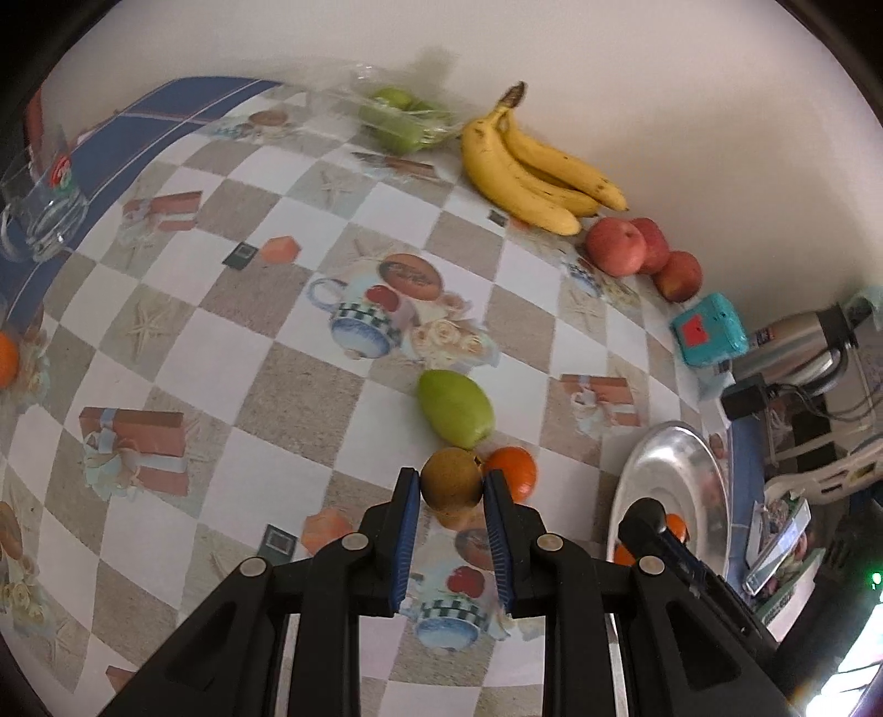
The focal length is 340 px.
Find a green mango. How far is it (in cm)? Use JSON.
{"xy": [455, 404], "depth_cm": 19.2}
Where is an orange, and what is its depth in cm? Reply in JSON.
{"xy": [516, 464], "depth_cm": 19.9}
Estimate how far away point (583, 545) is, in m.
0.228
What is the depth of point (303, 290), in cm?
21.4
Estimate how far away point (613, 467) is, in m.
0.264
